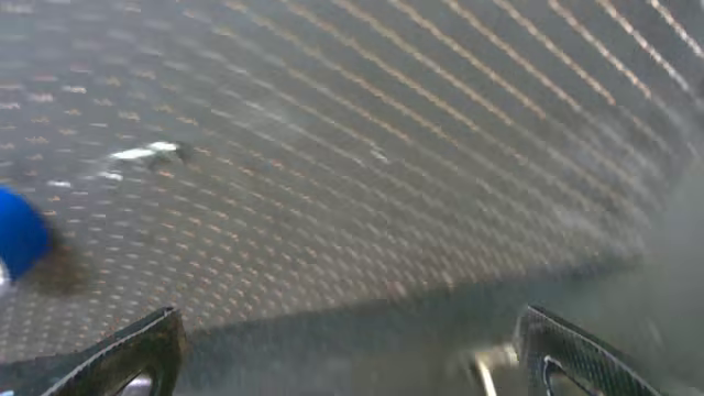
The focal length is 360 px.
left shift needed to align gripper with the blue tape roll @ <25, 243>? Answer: Yes
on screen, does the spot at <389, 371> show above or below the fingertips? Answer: Below
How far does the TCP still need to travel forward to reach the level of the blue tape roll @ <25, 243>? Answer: 15.7 cm
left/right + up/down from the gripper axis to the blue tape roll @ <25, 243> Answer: Left: 26.1 cm, down: 9.1 cm
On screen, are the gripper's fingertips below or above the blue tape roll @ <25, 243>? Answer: Below
